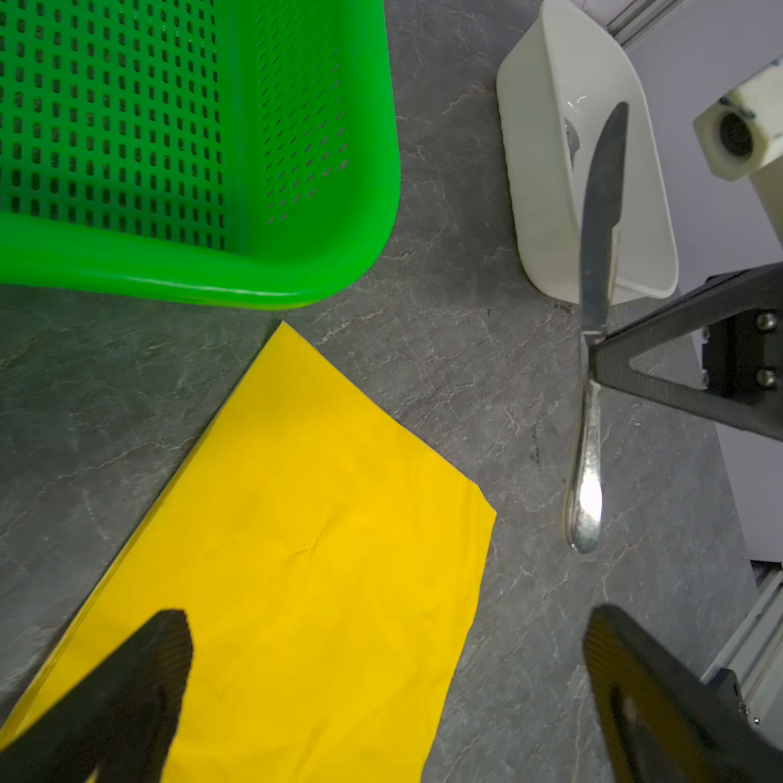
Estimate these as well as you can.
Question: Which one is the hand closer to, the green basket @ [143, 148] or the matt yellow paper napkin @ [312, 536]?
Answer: The matt yellow paper napkin

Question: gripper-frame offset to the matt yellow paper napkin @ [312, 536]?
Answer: Left: 1.3 inches, down: 3.4 inches, forward: 4.6 inches

